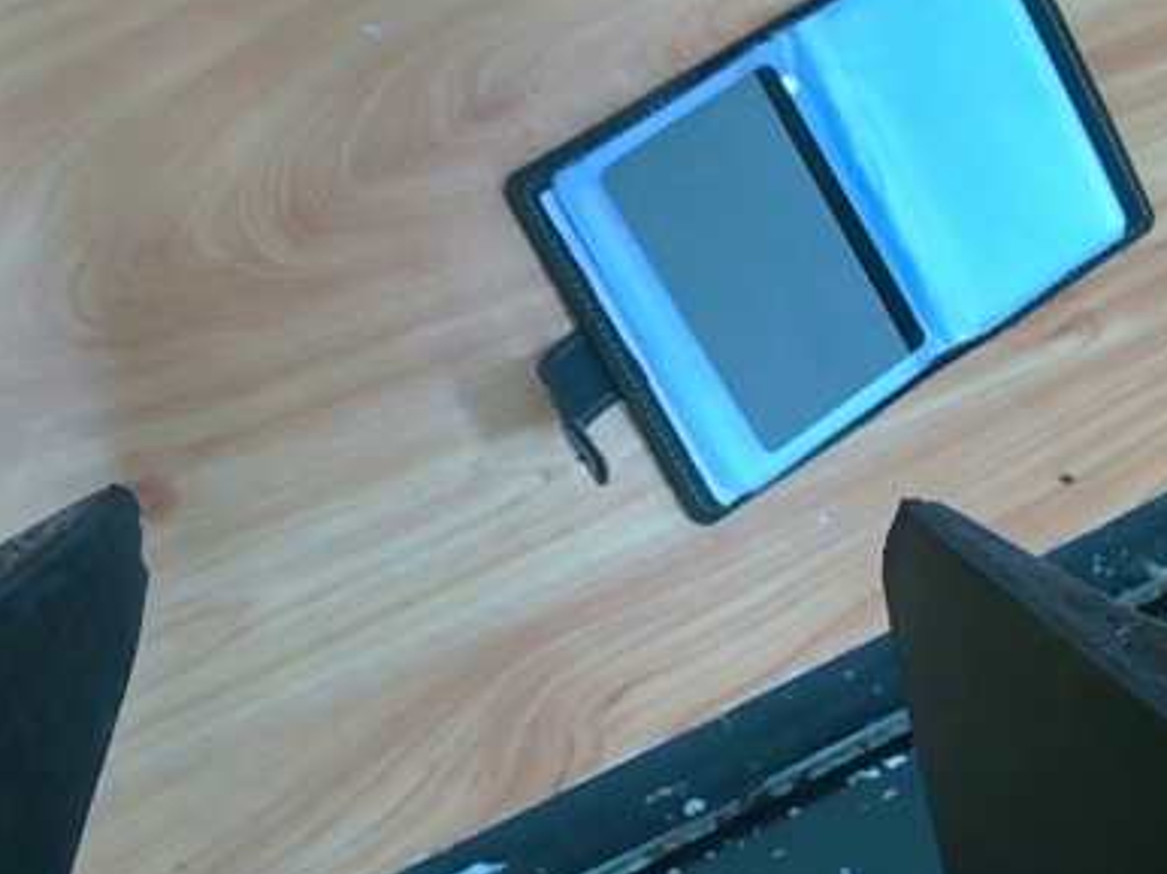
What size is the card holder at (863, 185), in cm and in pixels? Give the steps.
Actual size: about 17.0 cm
Edge pixels: (544, 387), (1083, 68)
Size in pixels = sqrt((1083 - 544)^2 + (387 - 68)^2) = 626 px
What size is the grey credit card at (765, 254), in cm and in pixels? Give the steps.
Actual size: about 8.4 cm
Edge pixels: (684, 120), (851, 397)
Size in pixels = sqrt((851 - 684)^2 + (397 - 120)^2) = 323 px
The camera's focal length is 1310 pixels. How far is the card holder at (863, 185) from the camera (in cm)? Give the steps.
Distance = focal length * actual size / size in pixels = 1310 * 17.0 / 626 = 35.6 cm
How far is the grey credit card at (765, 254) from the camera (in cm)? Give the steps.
Distance = focal length * actual size / size in pixels = 1310 * 8.4 / 323 = 34.1 cm
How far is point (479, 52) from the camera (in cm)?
32.0
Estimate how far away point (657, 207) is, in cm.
32.6
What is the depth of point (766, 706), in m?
0.358
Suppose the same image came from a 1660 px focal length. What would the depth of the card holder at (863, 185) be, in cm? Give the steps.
Distance = focal length * actual size / size in pixels = 1660 * 17.0 / 626 = 45.1 cm
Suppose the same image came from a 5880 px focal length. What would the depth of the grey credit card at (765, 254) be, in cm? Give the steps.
Distance = focal length * actual size / size in pixels = 5880 * 8.4 / 323 = 152.9 cm
